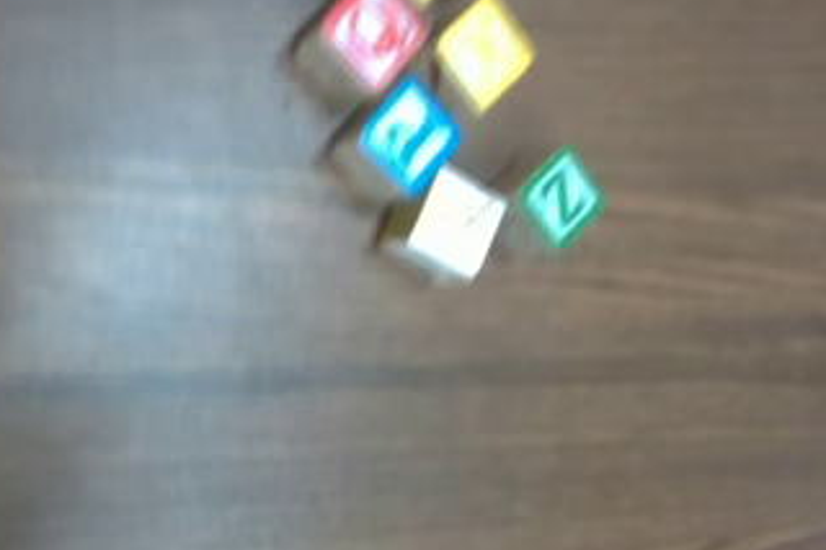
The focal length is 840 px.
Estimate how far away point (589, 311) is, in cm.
36.6
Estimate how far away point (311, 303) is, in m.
0.320
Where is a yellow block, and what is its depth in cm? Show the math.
Location: (486, 50)
Edges: (454, 22), (513, 81)
Size in the image = √((513 − 454)² + (81 − 22)²) = 83 px
Real size ≈ 3.0 cm
Distance = focal length × real size / size in the image = 840 × 3.0 / 83 = 30.4 cm
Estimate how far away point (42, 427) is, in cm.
28.9
